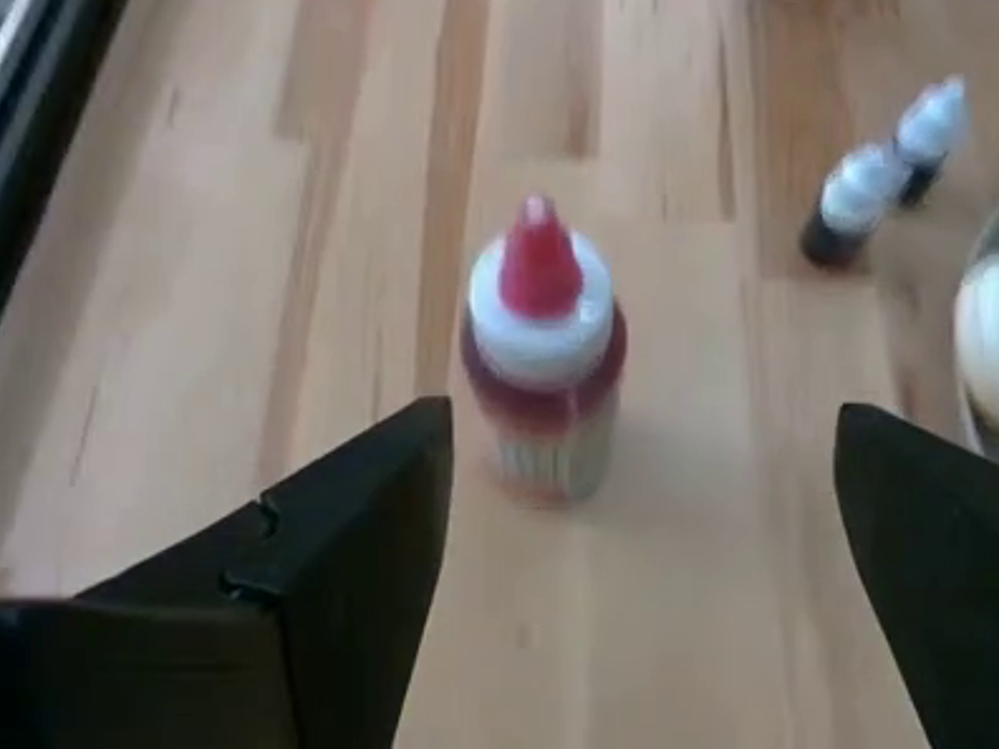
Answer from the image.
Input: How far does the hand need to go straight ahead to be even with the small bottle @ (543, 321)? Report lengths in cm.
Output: 4.0 centimeters
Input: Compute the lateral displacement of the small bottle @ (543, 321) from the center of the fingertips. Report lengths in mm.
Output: left by 18 millimeters
